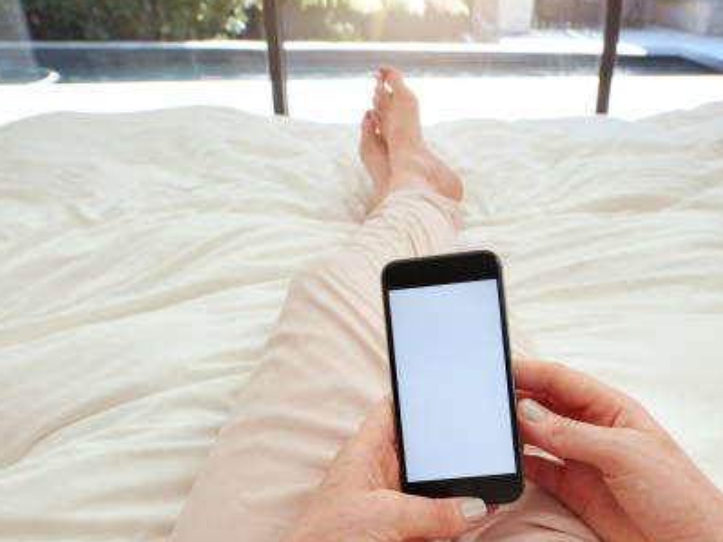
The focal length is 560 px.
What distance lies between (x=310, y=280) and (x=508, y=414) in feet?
0.84

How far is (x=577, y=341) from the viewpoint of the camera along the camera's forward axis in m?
0.59

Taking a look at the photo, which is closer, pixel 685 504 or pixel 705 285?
pixel 685 504

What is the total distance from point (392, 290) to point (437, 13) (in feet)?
9.57

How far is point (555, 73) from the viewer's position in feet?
10.00

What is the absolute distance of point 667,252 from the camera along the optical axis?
0.72 metres

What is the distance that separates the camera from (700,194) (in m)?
0.89

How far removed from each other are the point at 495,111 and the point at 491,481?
2.97 m

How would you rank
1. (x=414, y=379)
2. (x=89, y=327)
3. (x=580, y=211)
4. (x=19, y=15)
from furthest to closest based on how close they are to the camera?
(x=19, y=15) → (x=580, y=211) → (x=89, y=327) → (x=414, y=379)

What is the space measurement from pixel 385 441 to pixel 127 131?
1.04m

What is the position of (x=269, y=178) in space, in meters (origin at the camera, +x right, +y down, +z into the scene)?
(-0.17, -0.17, 1.06)

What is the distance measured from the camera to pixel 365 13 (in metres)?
3.10

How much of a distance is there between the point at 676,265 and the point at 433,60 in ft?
8.85

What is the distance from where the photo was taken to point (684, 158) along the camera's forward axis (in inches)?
39.6

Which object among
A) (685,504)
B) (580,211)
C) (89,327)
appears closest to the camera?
(685,504)

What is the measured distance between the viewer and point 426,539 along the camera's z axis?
0.41m

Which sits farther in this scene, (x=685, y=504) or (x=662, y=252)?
(x=662, y=252)

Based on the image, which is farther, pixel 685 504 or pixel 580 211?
pixel 580 211

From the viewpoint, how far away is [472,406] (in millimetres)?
424

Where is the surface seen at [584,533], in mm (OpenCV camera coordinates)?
(168, 198, 394)

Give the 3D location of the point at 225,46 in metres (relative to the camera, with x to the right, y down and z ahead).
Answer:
(-0.69, -1.17, 3.05)

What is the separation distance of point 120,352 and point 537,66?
9.76 feet

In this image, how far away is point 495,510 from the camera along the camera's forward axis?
0.42m
